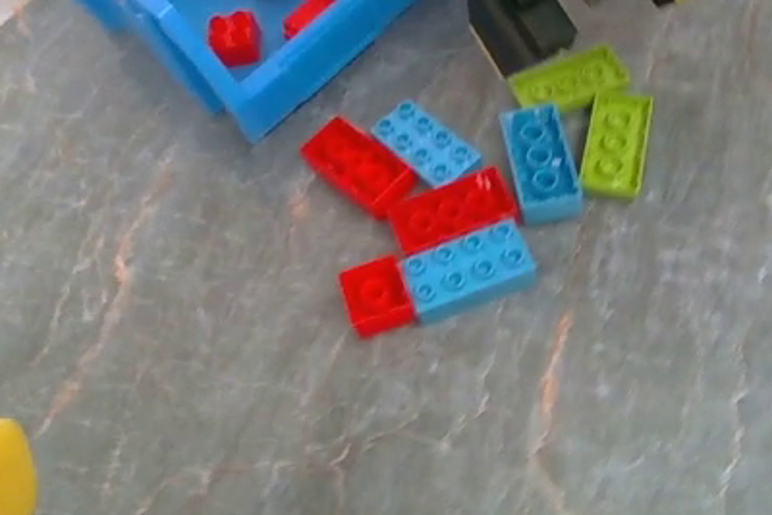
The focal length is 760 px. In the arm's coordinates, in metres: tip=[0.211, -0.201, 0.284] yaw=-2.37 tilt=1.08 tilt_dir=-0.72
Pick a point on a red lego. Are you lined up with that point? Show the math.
Red lego: at (359, 168)
Going straight down, the gripper lands: below the picture
Error right in the picture ≈ -0.065 m
Error up in the picture ≈ 0.229 m
Picture right, in the arm's axes = (cos(yaw), sin(yaw)) = (cos(-2.37), sin(-2.37)) = (-0.717, -0.697)
Picture up, in the arm's axes = (-sin(yaw), cos(yaw)) = (0.697, -0.717)
Move = error right × picture right + error up × picture up = -0.065 × (-0.717, -0.697) + 0.229 × (0.697, -0.717) = (0.206, -0.119) m
Goal = tip + move = (0.211, -0.201) + (0.206, -0.119) = (0.417, -0.320) m
Distance to move = √(0.206² + (-0.119)²) = 0.238 m
Lined up (within 0.02 m)? 0.238 ≥ 0.02, so no
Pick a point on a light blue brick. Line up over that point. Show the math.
Light blue brick: at (485, 265)
Going straight down, the gripper lands: below the picture
Error right in the picture ≈ 0.002 m
Error up in the picture ≈ 0.160 m
Picture right, in the arm's axes = (cos(yaw), sin(yaw)) = (cos(-2.37), sin(-2.37)) = (-0.717, -0.697)
Picture up, in the arm's axes = (-sin(yaw), cos(yaw)) = (0.697, -0.717)
Move = error right × picture right + error up × picture up = 0.002 × (-0.717, -0.697) + 0.160 × (0.697, -0.717) = (0.110, -0.116) m
Goal = tip + move = (0.211, -0.201) + (0.110, -0.116) = (0.321, -0.317) m
Distance to move = √(0.110² + (-0.116)²) = 0.160 m
Lined up to begin with (within 0.02 m)? 0.160 ≥ 0.02, so no
